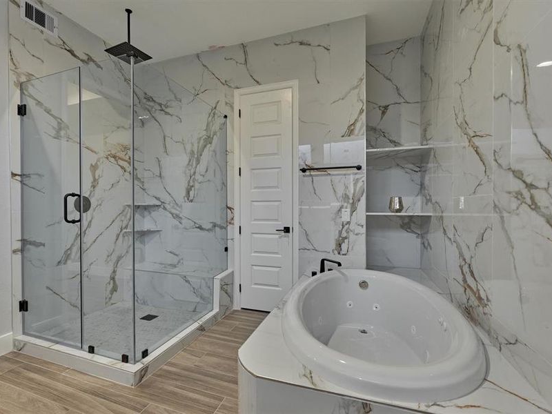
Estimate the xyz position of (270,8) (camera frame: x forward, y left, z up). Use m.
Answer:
(2.44, 0.05, 1.73)

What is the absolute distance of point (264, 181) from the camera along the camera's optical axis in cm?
295

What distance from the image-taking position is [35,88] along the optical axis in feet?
7.05

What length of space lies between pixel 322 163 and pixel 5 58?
2654 millimetres

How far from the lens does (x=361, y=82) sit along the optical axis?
2617 millimetres

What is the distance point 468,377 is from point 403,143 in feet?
7.94

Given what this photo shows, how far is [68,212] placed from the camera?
2178 millimetres

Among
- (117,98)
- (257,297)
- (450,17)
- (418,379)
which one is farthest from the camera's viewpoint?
(257,297)

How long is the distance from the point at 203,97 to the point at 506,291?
10.2 ft

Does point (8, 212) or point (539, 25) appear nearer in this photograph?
point (539, 25)

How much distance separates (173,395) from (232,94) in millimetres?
2750

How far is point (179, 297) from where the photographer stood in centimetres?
274

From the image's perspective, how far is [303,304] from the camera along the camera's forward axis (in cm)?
171

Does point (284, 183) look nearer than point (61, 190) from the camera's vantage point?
No

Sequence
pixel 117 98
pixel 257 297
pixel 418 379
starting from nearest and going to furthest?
pixel 418 379 → pixel 117 98 → pixel 257 297

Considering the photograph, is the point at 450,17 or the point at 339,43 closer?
the point at 450,17

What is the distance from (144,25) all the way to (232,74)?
0.93 metres

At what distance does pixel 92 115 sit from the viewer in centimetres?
234

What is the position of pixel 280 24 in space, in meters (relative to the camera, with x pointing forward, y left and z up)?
(2.67, -0.04, 1.73)

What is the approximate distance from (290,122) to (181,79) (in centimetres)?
146

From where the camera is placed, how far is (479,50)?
1.44 meters

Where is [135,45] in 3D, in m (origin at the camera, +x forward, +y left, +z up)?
(2.97, 1.52, 1.74)

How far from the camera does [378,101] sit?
2988 millimetres
